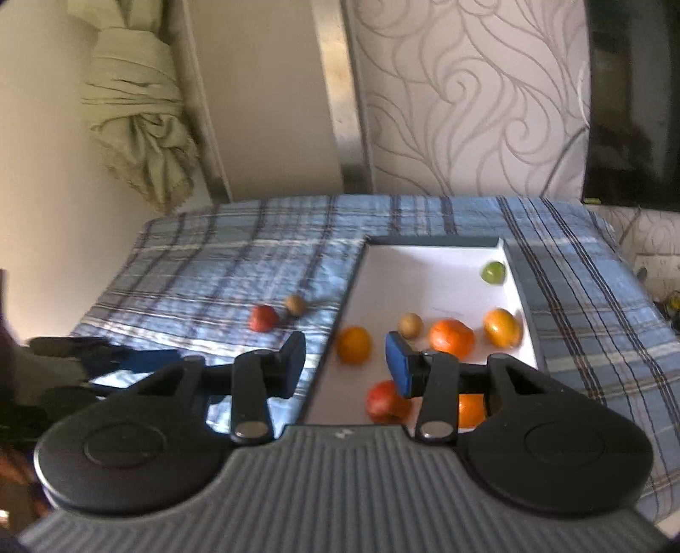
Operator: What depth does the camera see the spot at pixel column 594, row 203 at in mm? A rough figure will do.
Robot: 491
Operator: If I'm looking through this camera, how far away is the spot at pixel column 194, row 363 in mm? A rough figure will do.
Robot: 80
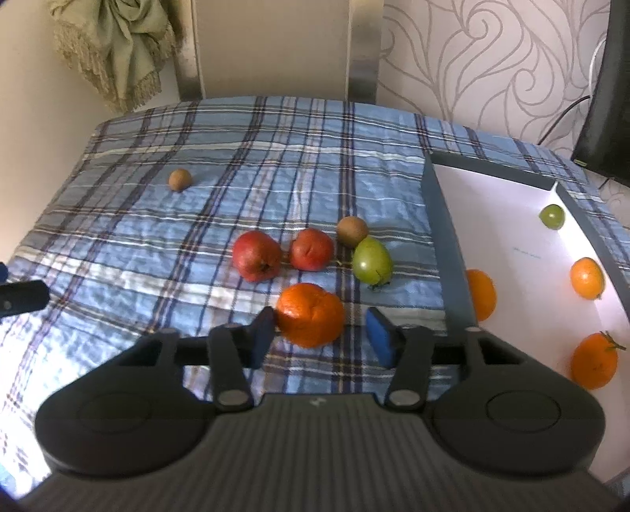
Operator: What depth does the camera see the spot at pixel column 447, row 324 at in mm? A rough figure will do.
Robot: 168
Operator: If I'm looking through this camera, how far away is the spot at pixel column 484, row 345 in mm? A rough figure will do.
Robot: 75
